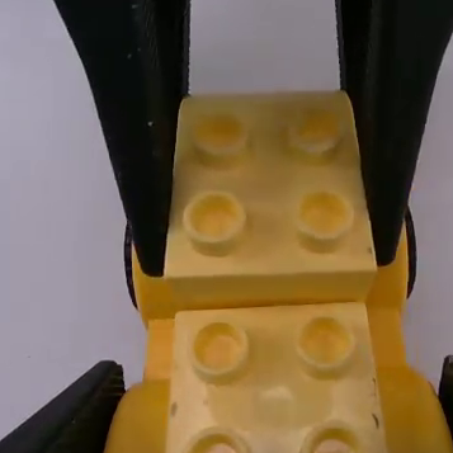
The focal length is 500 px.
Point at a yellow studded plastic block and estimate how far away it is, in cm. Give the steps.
Pixel: (275, 421)
Opposite edges: (169, 404), (378, 404)
Span in pixels = 378 - 169 = 209 px
Physical span ≈ 3.1 cm
Distance from the camera = focal length · physical span / span in pixels = 500 · 3.1 / 209 = 7.4 cm
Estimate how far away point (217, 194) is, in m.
0.082
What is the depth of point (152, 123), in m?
0.071
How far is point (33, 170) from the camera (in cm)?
15.1
